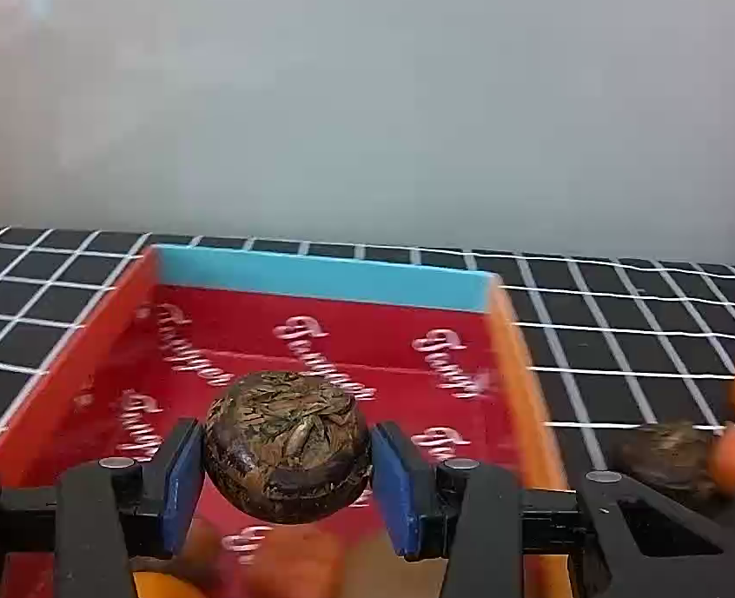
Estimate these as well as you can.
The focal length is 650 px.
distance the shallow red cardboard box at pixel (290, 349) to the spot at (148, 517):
24.1 centimetres
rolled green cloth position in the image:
not in view
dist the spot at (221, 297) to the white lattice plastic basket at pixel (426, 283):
not visible
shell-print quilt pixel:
not found
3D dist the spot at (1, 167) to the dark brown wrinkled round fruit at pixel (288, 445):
49.0 centimetres
